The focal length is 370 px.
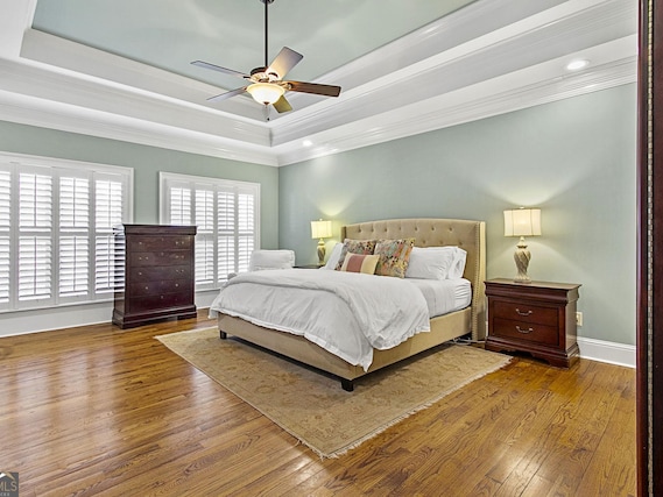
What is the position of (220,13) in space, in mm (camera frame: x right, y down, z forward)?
(-962, -2040, 3215)

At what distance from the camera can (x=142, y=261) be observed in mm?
4785

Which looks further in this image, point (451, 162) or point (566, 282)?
point (451, 162)

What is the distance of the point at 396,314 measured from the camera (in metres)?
3.01

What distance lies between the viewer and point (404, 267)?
4.16 metres

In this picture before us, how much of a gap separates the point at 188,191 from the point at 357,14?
360 cm

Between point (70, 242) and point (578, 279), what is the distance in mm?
5695

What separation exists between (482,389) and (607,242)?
185cm

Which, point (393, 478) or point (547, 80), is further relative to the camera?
point (547, 80)

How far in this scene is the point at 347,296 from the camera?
281 cm

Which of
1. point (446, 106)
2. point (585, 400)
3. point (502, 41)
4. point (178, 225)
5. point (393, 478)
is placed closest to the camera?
point (393, 478)

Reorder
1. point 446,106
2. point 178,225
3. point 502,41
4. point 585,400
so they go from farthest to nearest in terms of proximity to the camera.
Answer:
point 178,225
point 446,106
point 502,41
point 585,400

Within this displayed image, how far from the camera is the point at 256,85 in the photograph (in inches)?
119

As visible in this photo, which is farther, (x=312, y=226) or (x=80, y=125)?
(x=312, y=226)

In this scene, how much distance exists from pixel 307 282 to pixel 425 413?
4.37 feet

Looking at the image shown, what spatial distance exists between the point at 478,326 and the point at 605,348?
3.64 feet

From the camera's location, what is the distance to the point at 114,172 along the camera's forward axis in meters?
4.93

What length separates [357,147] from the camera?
219 inches

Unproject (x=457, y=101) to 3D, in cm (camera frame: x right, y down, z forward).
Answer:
(139, -162, 420)

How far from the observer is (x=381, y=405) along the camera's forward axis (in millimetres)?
2550

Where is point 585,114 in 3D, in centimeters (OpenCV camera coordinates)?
(234, -124, 356)

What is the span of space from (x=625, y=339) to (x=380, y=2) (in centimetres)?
358

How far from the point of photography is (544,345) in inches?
135
